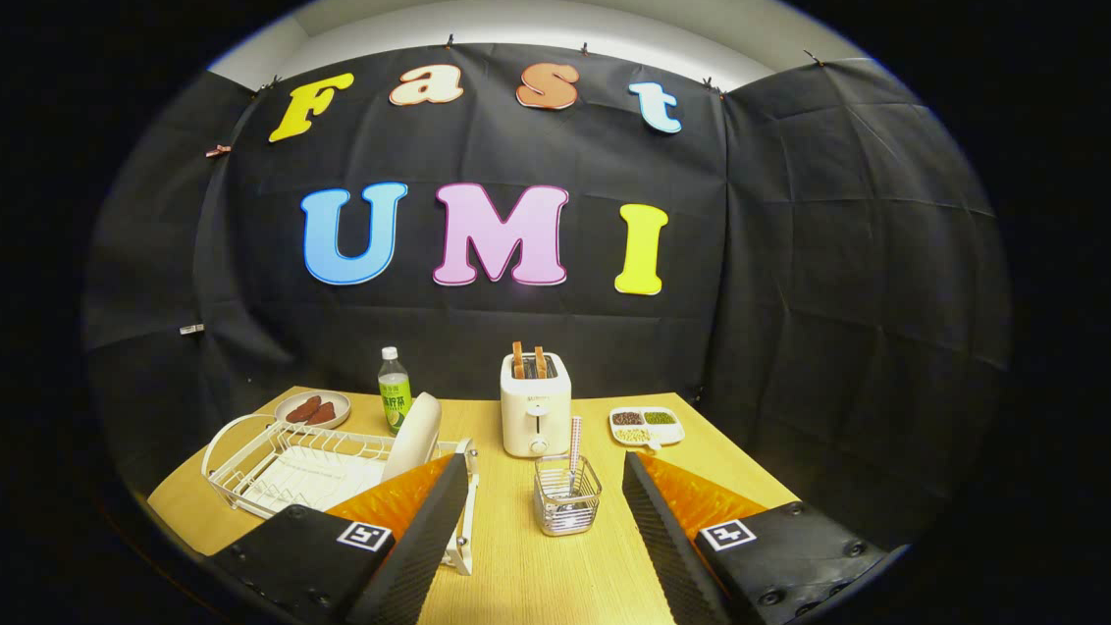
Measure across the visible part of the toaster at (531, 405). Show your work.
True size ≈ 11.4 cm
Endpoints: (500, 406), (570, 404)
Apparent size = sqrt((570 - 500)^2 + (406 - 404)^2) = 70 px
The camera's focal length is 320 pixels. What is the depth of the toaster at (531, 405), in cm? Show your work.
Distance from the camera = focal length * true size / apparent size = 320 * 11.4 / 70 = 52.1 cm
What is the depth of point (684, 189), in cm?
88.4
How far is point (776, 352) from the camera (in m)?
0.804
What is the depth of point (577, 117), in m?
0.764
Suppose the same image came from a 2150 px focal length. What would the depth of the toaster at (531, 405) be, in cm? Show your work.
Distance from the camera = focal length * true size / apparent size = 2150 * 11.4 / 70 = 350.1 cm
